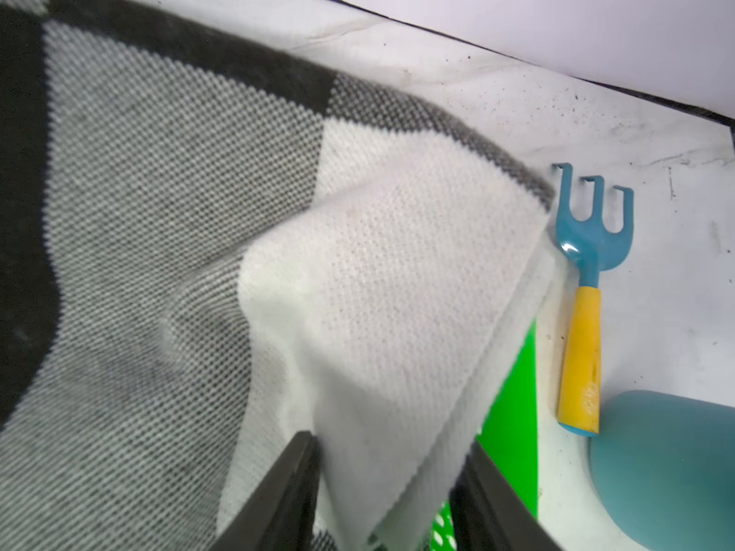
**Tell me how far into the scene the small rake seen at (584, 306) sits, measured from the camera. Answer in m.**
0.235 m

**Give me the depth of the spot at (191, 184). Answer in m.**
0.102 m

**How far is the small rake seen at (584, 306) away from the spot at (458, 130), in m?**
0.223 m

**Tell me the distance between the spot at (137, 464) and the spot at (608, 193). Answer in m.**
0.378 m

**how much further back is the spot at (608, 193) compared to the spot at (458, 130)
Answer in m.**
0.207 m

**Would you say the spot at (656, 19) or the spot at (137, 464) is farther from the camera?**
the spot at (656, 19)

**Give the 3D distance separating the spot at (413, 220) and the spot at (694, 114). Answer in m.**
0.487 m

